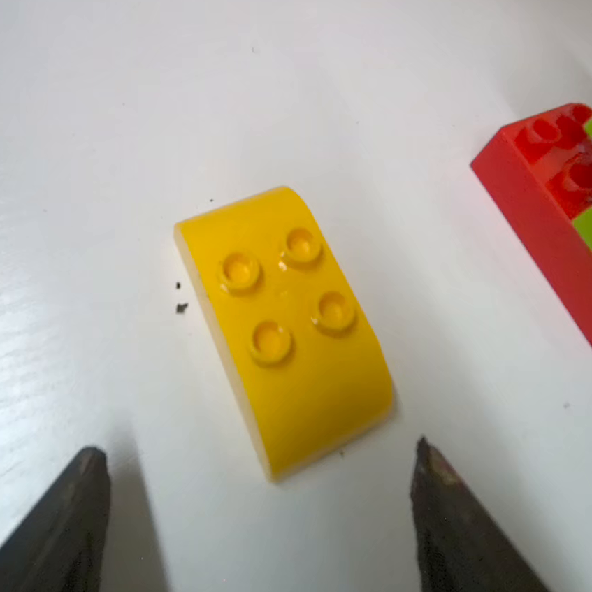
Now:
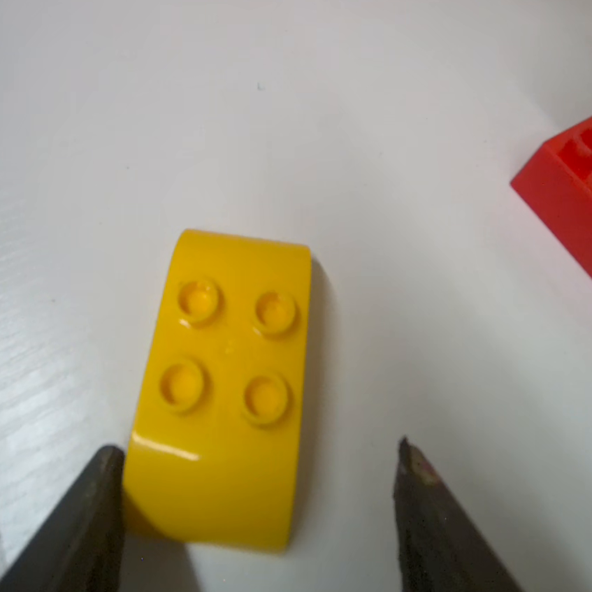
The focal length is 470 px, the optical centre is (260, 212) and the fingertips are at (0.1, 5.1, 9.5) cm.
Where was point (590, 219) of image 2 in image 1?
[532, 199]
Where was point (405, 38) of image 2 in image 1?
[393, 25]
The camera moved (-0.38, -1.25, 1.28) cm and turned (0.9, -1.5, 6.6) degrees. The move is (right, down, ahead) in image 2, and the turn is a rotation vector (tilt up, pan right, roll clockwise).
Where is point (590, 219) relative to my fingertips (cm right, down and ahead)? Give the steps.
In image 1: (532, 199)
Lens distortion: small
Without the rotation = (532, 199) rotated by (-0.9, 1.5, -6.6) degrees = (545, 174)
Parallax in x = 545 − 590 = -45 px
Pixels from centre = 545 − 260 = 285 px
Depth = (focal length × move right − pixels from centre × move ahead) / parallax = (470 × (-0.38) − 285 × 1.28) / (-45) = (-178.6 − 364.8) / (-45) = -543.4 / (-45) = 12.1 cm
Right of the camera = (x − centre x) × depth / focal length = (590 − 260) × 12.1 / 470 = 8.5 cm
Down from the camera = (y − centre y) × depth / focal length = (219 − 212) × 12.1 / 470 = 0.2 cm
From the fingertips = (right, down, depth) − fingertips = (8.5, 0.2, 12.1) − (0.1, 5.1, 9.5) = (8.4, -4.9, 2.6) cm
Would closing now pinch that exact spot? no
